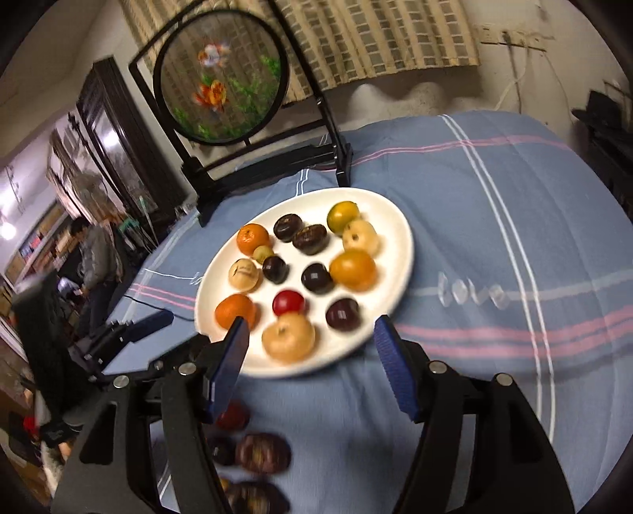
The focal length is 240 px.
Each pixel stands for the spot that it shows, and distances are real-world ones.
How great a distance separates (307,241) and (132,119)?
1.609 m

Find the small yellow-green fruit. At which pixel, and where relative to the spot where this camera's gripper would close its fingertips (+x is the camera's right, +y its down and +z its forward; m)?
(262, 253), offset (-0.063, -0.042, 0.160)

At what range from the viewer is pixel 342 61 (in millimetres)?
706

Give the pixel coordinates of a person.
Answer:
(95, 253)

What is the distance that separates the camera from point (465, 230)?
0.690ft

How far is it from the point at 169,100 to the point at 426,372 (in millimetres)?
585

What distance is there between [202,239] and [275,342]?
35.6cm

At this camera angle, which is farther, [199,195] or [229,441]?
[199,195]

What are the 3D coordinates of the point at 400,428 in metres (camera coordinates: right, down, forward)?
(0.059, 0.115, 0.128)

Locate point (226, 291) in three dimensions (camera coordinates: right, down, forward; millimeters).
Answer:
(-113, 42, 298)

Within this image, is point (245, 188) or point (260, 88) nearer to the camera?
point (260, 88)

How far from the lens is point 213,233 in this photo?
0.448 metres

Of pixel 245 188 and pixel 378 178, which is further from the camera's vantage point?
pixel 245 188

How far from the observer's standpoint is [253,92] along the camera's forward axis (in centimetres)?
35.2

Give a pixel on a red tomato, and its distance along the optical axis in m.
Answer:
[234,415], 0.165 m

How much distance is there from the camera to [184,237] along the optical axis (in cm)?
49.5

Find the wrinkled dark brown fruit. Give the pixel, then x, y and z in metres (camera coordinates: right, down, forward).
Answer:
(311,238), at (-0.003, -0.022, 0.274)

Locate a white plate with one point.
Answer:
[404, 253]

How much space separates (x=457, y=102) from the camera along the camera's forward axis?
0.697 metres

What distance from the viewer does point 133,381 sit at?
0.061 m

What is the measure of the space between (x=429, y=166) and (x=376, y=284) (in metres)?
0.212

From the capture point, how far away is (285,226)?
314 mm
